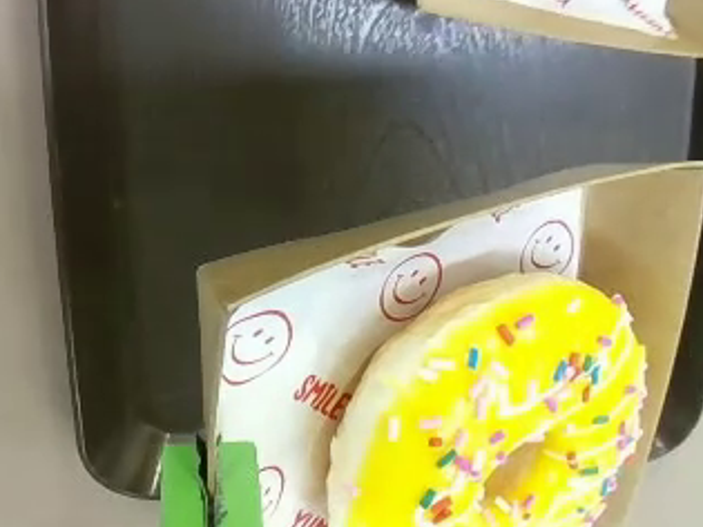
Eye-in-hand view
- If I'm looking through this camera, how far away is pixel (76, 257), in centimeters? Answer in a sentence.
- Pixel (76, 257) is at a depth of 29.9 centimetres.
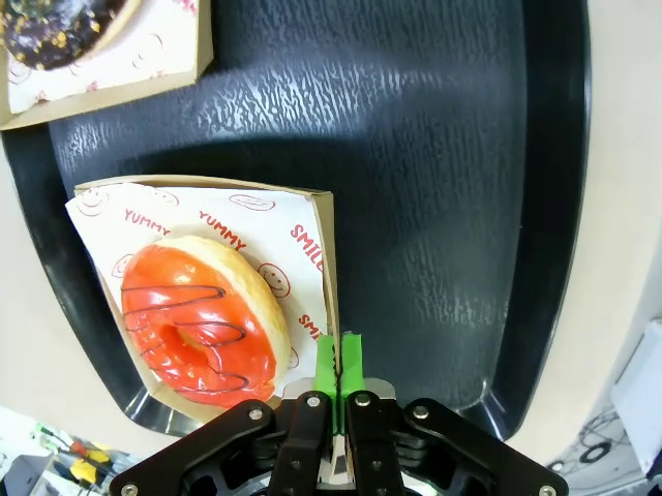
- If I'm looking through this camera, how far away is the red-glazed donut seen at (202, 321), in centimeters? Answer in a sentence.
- The red-glazed donut seen at (202, 321) is at a depth of 14.2 centimetres.
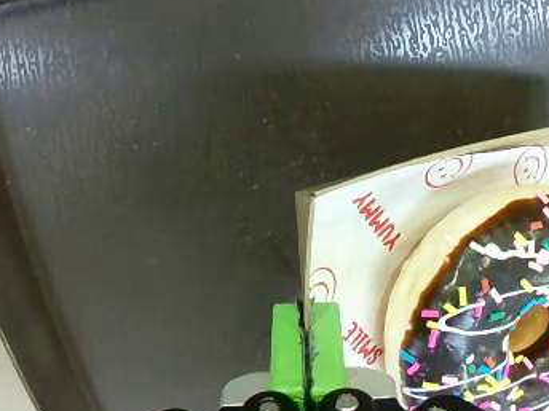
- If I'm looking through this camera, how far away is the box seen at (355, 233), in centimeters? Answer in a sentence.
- The box seen at (355, 233) is at a depth of 15.4 centimetres.
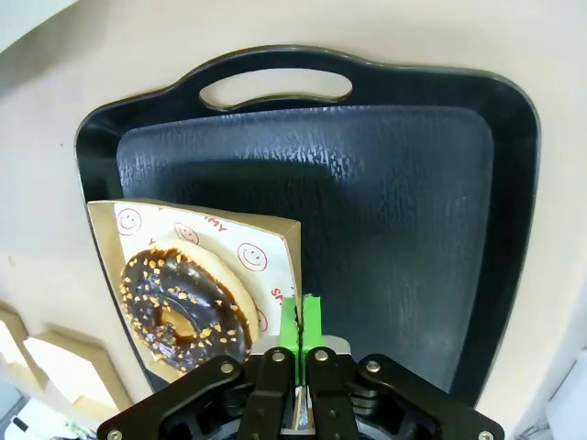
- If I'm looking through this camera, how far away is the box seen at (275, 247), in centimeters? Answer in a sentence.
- The box seen at (275, 247) is at a depth of 14.2 centimetres.
